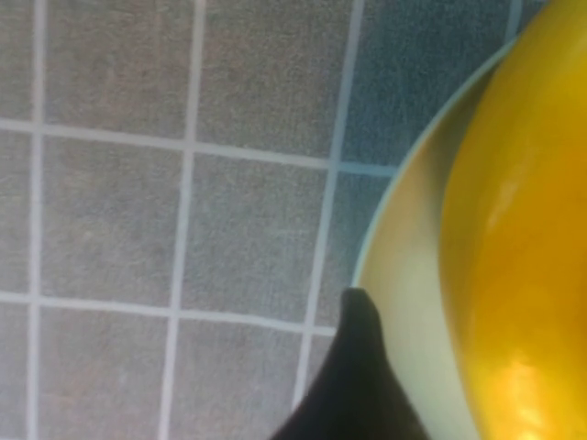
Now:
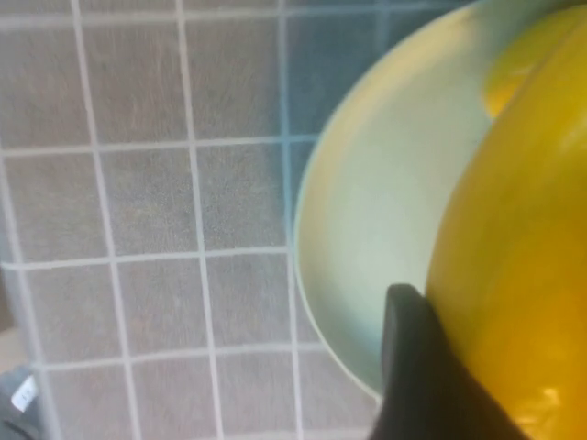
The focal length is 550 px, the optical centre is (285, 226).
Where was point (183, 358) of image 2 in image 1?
out of view
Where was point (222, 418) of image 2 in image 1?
out of view
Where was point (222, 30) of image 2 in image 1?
out of view
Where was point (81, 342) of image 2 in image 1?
out of view
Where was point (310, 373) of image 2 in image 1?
out of view
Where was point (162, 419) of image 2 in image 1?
out of view
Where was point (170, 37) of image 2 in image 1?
out of view
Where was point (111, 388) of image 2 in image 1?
out of view
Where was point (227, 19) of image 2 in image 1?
out of view
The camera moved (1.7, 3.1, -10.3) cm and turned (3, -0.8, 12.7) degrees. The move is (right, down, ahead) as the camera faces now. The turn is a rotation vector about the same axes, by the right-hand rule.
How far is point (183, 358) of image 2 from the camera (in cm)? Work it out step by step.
In image 1: out of view, so can't triangulate
Depth by eye: about 28.7 cm
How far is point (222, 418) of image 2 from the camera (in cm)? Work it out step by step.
In image 1: out of view, so can't triangulate
Depth by eye: about 29.7 cm
